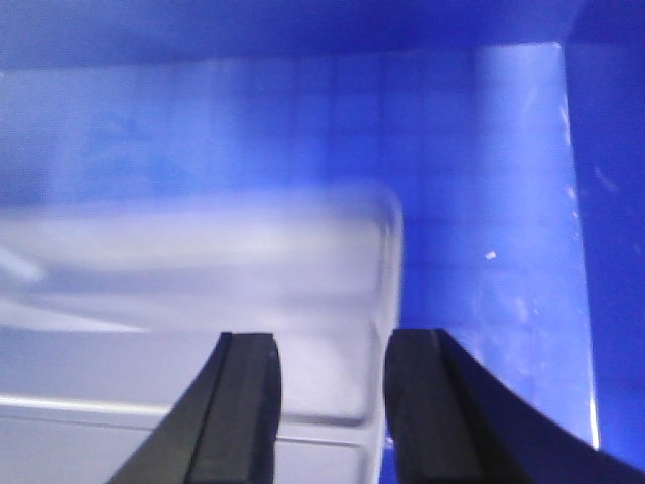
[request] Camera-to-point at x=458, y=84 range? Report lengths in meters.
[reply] approximately 0.324 metres
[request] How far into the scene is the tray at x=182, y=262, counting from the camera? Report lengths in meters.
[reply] approximately 0.322 metres
